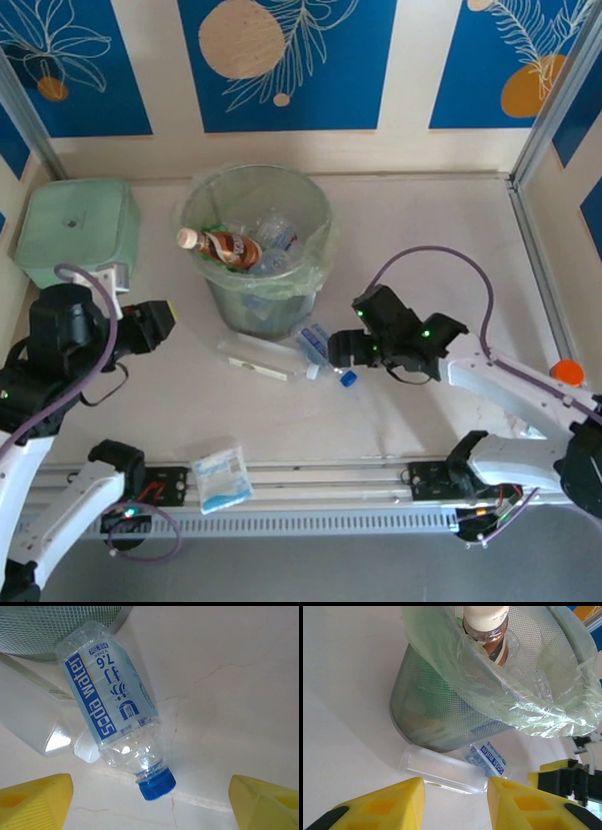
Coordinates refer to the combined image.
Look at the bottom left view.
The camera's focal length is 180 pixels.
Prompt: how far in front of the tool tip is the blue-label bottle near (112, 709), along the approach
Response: 2.5 in

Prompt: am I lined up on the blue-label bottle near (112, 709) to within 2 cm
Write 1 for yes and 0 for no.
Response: 0

